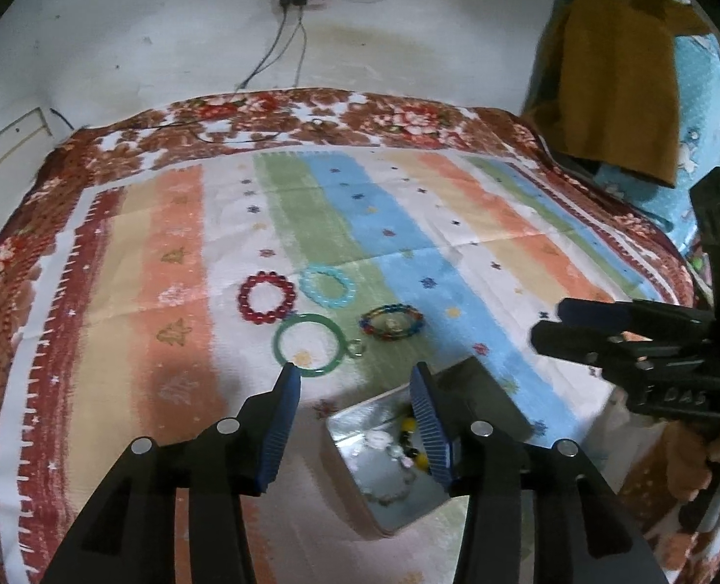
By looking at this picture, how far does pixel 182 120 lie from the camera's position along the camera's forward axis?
69.6cm

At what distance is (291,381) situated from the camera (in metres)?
0.108

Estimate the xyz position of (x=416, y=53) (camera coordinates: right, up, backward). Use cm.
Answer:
(22.6, 93.5, -89.3)

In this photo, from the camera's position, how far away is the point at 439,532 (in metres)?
0.183

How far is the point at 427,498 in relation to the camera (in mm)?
207

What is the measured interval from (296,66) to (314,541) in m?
1.194

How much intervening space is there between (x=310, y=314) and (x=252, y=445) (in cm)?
26.6

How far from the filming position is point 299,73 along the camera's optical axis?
84.4 centimetres

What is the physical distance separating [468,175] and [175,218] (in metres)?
0.698

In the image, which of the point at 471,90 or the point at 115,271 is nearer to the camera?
the point at 115,271

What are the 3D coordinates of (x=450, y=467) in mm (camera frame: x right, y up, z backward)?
(24, -45, -66)

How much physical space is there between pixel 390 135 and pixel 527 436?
897 millimetres

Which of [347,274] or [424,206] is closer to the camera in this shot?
[347,274]

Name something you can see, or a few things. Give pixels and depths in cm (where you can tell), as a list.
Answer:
- multicoloured bead bracelet [391, 322]
- red bead bracelet [267, 298]
- light blue bracelet [327, 285]
- green bangle [309, 344]
- square metal tin [349, 469]: 15.9 cm

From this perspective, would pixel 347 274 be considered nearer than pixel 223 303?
No

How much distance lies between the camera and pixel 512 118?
3.459ft

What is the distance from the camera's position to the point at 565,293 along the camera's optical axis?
439 millimetres

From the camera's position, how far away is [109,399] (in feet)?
0.681
